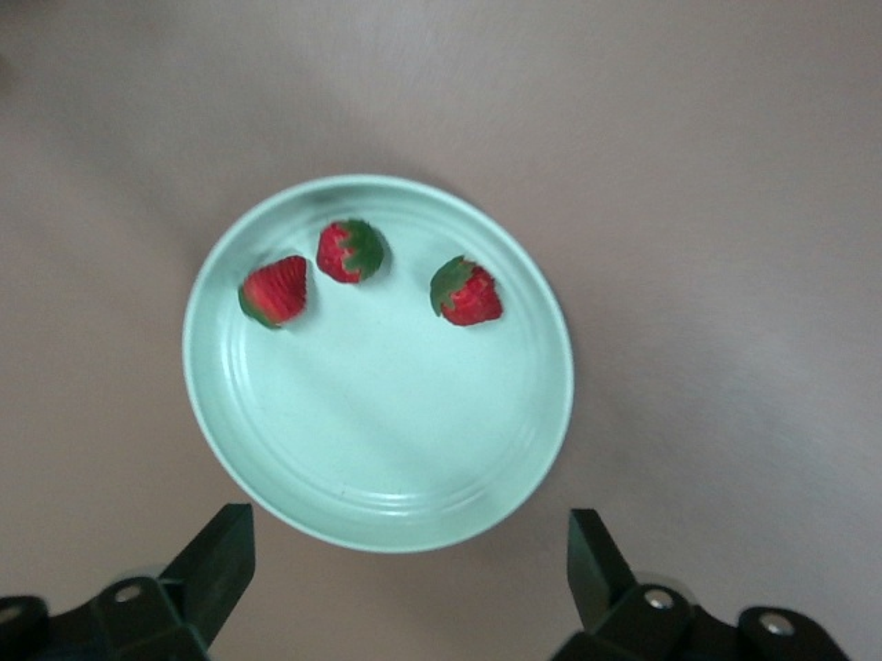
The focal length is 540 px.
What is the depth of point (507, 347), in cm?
27.6
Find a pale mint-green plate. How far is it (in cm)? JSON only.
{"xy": [387, 427], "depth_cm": 29.7}
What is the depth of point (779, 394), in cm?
26.9
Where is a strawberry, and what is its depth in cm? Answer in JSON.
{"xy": [463, 296], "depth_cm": 24.2}
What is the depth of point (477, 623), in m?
0.333
